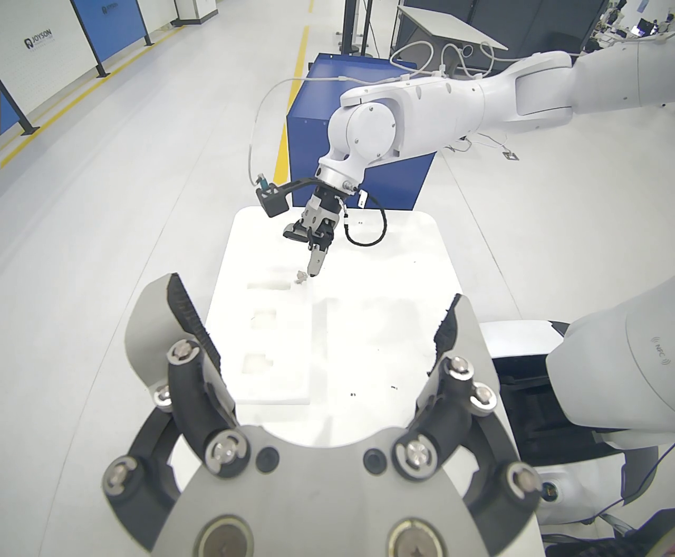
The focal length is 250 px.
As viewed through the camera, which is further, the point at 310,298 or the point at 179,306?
the point at 310,298

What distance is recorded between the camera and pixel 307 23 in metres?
4.50

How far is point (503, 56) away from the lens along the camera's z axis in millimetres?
3136

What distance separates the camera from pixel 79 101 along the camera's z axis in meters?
2.57

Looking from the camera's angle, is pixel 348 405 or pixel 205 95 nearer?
pixel 348 405

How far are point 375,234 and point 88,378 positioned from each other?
131.6 cm

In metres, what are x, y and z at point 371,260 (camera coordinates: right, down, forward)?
(0.127, -0.062, 0.661)

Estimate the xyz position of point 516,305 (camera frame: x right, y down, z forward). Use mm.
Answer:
(1074, 120, 1363)

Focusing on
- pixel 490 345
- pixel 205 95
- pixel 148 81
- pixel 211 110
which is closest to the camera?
pixel 490 345

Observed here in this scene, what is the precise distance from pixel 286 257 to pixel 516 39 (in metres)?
4.72

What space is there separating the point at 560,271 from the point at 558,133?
225.8cm

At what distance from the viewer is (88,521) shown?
2.463ft

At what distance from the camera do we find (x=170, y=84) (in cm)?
277.8

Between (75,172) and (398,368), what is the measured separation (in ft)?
8.73

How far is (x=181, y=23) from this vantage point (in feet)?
14.66

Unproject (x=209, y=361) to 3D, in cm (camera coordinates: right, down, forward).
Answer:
(-4.0, 2.7, 8.7)

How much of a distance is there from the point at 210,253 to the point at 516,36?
4.66 meters

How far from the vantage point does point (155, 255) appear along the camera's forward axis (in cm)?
140.7

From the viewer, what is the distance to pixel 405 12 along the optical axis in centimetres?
221.0

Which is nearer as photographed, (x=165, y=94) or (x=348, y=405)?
(x=348, y=405)

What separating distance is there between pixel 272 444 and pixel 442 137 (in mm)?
477

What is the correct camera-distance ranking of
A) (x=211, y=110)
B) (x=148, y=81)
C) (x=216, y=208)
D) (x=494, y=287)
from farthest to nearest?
(x=148, y=81) > (x=211, y=110) > (x=216, y=208) > (x=494, y=287)

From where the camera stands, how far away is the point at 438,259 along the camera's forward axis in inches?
26.45
